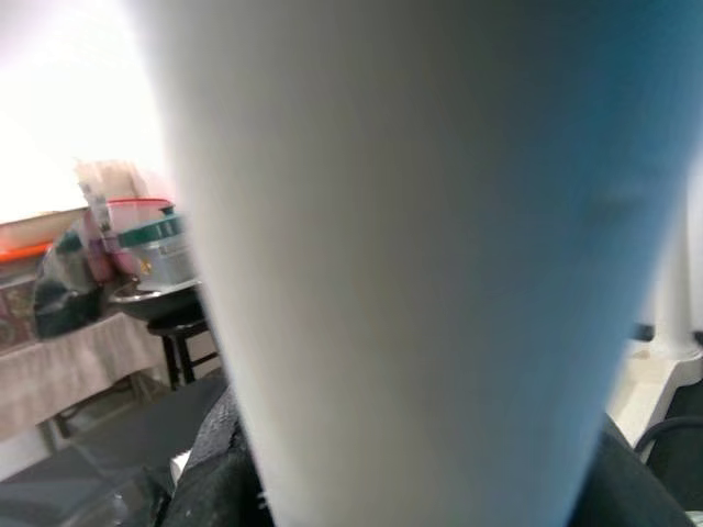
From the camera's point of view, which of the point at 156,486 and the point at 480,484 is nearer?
the point at 480,484

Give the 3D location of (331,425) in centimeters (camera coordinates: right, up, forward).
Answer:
(-0.3, -2.4, 6.8)

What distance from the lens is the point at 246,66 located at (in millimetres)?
58

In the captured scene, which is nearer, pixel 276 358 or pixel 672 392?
pixel 276 358

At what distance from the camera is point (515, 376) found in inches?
2.48

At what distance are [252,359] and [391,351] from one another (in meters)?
0.023

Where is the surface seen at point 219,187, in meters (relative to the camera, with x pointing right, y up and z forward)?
(-0.018, 0.011, 0.062)

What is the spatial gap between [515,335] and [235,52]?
0.175ft

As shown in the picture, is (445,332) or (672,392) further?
(672,392)

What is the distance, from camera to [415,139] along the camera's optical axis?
51 mm

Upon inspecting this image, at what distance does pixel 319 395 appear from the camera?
0.067 meters

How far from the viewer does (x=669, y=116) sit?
5.7 cm

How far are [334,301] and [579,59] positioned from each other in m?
0.040

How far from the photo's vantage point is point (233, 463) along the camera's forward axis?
0.228 feet

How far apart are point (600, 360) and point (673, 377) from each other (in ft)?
1.787

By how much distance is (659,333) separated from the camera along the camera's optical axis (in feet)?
1.831

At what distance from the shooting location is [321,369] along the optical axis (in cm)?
6.6

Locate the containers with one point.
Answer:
(154, 247)
